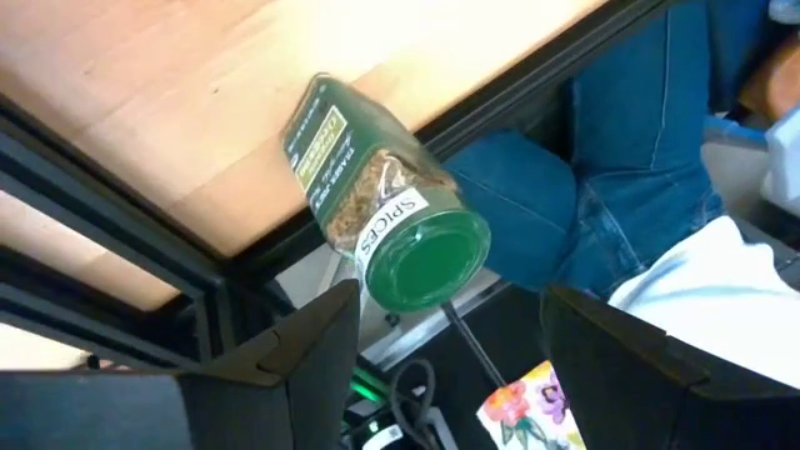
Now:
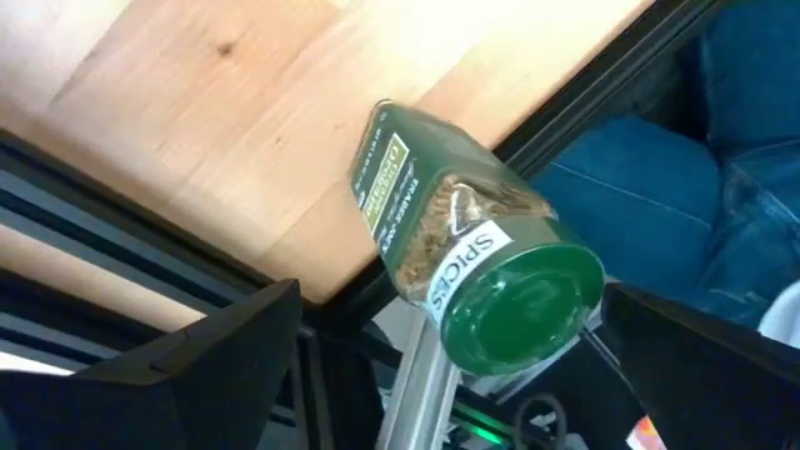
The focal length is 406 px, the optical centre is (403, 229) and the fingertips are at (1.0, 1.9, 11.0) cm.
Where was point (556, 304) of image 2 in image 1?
[455, 257]
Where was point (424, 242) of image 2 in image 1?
[355, 201]
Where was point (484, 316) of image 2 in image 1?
[402, 261]
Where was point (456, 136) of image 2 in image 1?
[386, 117]
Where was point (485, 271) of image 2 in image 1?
[407, 225]
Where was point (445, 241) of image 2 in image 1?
[374, 202]
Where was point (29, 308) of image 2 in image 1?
out of view
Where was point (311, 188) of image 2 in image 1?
[243, 143]
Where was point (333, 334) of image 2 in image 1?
[241, 285]
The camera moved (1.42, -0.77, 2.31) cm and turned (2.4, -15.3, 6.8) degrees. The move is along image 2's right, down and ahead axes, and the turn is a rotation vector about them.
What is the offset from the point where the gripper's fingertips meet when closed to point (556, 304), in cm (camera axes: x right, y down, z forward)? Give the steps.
In image 1: (455, 257)
Lens distortion: small
With the camera's turn undone = (455, 257) rotated by (-2.4, 15.3, -6.8) degrees = (577, 263)
Parallax in y = 263 - 304 = -41 px
Pixels from centre = 263 - 229 = 34 px
Depth = (focal length × move down - pixels from centre × move ahead) / parallax = (406 × (-0.77) - 34 × 2.31) / (-41) = (-312.62 - 78.54) / (-41) = -391.16 / (-41) = 9.5 cm
Right of the camera = (x - centre x) × depth / focal length = (556 - 403) × 9.5 / 406 = 3.6 cm
Down from the camera = (y - centre y) × depth / focal length = (304 - 229) × 9.5 / 406 = 1.8 cm
From the fingertips = (right, down, depth) - fingertips = (3.6, 1.8, 9.5) - (1.0, 1.9, 11.0) = (2.6, -0.1, -1.5) cm
Between the fingers? maybe
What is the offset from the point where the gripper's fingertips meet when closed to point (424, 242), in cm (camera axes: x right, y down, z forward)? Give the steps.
In image 1: (355, 201)
Lens distortion: small
With the camera's turn undone = (355, 201) rotated by (-2.4, 15.3, -6.8) degrees = (462, 217)
Parallax in x = 462 - 424 = 38 px
Pixels from centre = 462 - 403 = 59 px
Depth = (focal length × move right - pixels from centre × move ahead) / parallax = (406 × 1.42 - 59 × 2.31) / 38 = (576.52 - 136.29) / 38 = 440.23 / 38 = 11.6 cm
Right of the camera = (x - centre x) × depth / focal length = (424 - 403) × 11.6 / 406 = 0.6 cm
Down from the camera = (y - centre y) × depth / focal length = (242 - 229) × 11.6 / 406 = 0.4 cm
From the fingertips = (right, down, depth) - fingertips = (0.6, 0.4, 11.6) - (1.0, 1.9, 11.0) = (-0.4, -1.5, 0.6) cm
Between the fingers? maybe
